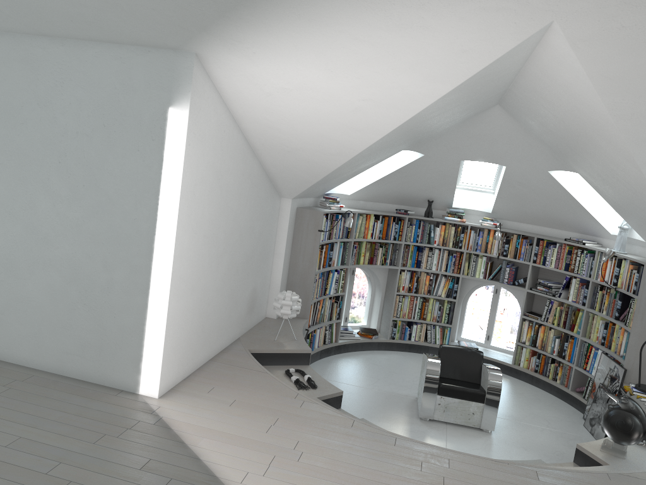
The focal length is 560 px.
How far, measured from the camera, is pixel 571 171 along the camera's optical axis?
20.9 feet

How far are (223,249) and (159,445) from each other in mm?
1924

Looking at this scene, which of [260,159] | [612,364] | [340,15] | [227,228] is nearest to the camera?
[340,15]

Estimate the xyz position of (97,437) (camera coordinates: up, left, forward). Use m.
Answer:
(-1.38, 1.47, 3.64)

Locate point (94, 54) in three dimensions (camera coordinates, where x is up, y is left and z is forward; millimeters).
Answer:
(1277, 1705, 4180)

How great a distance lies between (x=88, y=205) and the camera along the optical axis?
430 centimetres

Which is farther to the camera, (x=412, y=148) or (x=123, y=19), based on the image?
(x=412, y=148)

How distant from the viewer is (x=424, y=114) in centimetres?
439

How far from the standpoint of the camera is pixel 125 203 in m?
4.23

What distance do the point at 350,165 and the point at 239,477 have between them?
3.26 m

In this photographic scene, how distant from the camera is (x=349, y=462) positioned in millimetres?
3763

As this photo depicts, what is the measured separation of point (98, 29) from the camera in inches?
158

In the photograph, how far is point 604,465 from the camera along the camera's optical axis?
467cm

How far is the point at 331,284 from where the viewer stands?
7540mm

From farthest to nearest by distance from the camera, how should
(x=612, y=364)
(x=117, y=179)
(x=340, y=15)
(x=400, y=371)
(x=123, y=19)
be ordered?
(x=400, y=371) > (x=612, y=364) > (x=117, y=179) > (x=123, y=19) > (x=340, y=15)

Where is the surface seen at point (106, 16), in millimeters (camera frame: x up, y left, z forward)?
(1426, 1476, 3820)

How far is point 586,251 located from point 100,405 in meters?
6.01

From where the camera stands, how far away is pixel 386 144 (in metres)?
5.28

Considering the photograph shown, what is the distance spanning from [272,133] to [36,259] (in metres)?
2.20

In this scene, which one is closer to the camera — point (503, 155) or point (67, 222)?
point (67, 222)

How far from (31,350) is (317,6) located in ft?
11.5

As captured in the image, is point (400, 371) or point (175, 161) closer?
point (175, 161)

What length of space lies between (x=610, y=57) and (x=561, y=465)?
11.6 ft
